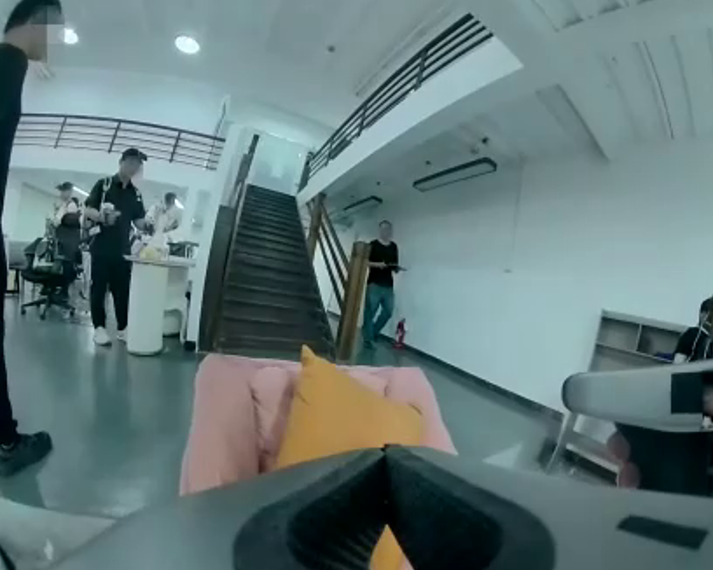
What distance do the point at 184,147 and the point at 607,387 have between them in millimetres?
6771

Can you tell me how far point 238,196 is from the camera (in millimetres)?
4010

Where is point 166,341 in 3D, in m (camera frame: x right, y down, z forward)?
(-1.804, 0.487, 2.214)

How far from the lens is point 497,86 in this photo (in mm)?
1505

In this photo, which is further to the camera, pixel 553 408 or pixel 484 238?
pixel 484 238

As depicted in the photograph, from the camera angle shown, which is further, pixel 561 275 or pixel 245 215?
pixel 245 215

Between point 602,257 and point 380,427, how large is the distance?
2.43 metres

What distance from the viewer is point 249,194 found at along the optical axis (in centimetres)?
520.2

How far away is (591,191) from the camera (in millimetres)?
1866

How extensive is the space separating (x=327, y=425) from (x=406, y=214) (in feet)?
13.82

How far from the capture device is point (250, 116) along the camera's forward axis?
583.6cm

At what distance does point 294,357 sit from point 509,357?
218.5 cm

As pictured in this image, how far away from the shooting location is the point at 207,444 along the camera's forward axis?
1.371 feet

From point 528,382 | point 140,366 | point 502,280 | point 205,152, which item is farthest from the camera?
point 205,152

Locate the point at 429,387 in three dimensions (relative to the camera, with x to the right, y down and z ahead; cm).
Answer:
(21.6, 30.5, 73.3)

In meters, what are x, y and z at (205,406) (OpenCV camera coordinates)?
(-0.314, 0.239, 0.472)

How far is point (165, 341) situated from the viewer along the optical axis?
86.69 inches

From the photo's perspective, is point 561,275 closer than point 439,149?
Yes

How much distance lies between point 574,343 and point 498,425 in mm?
988

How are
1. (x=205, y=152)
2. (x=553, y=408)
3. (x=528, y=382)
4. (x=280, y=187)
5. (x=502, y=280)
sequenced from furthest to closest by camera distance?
(x=280, y=187) > (x=205, y=152) > (x=502, y=280) > (x=528, y=382) > (x=553, y=408)

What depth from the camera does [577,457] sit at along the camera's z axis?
1465 mm

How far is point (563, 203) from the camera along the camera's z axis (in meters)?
2.10

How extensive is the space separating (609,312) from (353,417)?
7.219ft
